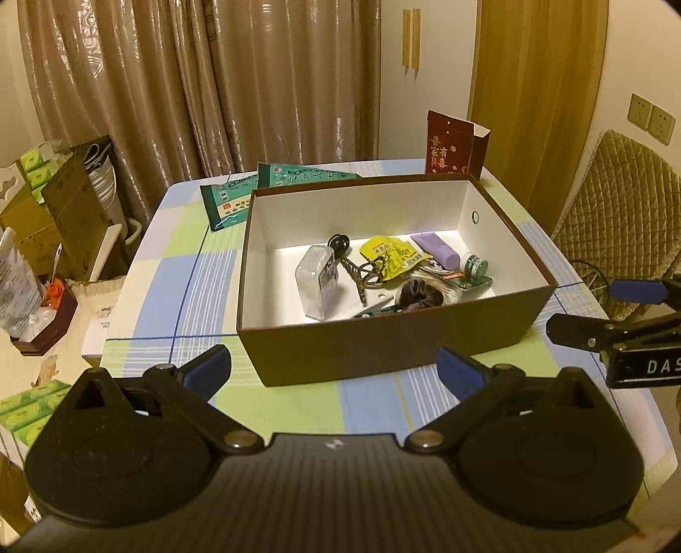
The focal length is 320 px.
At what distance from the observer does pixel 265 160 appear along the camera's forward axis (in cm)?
156.9

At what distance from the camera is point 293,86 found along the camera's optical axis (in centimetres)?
131.7

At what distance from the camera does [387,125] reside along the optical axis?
4.176 feet

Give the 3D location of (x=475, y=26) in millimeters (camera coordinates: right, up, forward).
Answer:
(325, 542, 506)

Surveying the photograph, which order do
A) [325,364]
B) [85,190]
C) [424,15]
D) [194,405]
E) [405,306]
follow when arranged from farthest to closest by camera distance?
[85,190], [424,15], [405,306], [325,364], [194,405]

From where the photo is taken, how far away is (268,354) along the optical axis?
0.925 ft

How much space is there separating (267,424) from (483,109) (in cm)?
79.2

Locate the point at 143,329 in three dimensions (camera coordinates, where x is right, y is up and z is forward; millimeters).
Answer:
(-275, -94, 392)

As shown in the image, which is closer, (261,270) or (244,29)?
(261,270)

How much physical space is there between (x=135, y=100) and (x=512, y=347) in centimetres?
169.9

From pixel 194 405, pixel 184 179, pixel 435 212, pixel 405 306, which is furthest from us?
pixel 184 179

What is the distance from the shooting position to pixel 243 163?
1.533 meters

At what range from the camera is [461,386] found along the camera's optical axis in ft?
0.326

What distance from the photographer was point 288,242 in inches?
19.81

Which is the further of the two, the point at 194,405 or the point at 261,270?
the point at 261,270

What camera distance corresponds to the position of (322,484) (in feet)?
0.153

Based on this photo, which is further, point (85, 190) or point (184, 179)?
point (184, 179)

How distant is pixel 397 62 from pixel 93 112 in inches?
57.89

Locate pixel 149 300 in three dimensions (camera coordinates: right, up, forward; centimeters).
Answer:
(-28.7, -5.6, 43.2)

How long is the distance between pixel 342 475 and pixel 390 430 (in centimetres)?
28.2

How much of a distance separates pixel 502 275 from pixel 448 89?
606mm

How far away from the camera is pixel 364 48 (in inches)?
46.94

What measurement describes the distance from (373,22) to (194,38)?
0.809m
